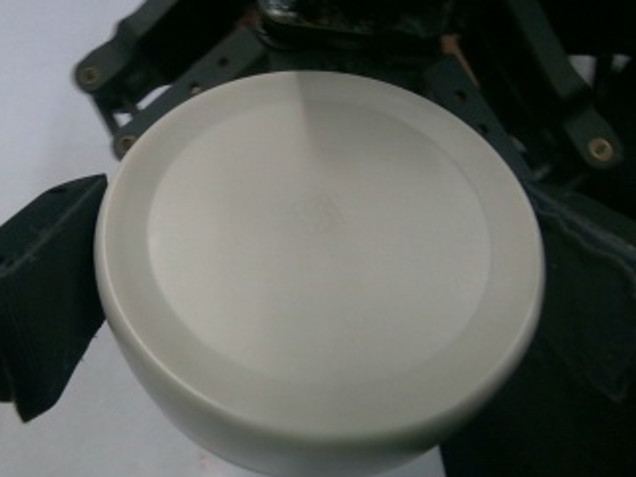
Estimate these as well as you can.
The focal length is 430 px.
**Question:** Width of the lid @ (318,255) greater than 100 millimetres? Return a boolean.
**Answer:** false

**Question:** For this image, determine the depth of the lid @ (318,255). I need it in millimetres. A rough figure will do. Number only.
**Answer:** 73

